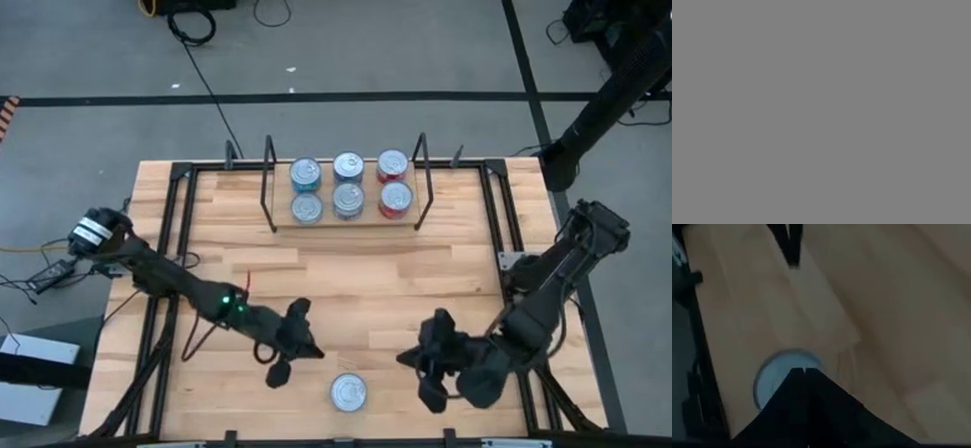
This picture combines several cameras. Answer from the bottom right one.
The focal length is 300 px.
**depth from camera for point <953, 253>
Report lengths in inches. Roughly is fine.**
15 inches

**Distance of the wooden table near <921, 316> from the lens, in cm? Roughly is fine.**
36 centimetres

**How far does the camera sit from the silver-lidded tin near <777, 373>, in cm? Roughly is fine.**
34 centimetres

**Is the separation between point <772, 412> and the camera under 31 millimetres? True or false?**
false

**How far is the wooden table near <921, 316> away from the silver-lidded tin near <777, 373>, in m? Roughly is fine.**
0.18 metres

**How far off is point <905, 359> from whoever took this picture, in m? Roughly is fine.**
0.35 metres

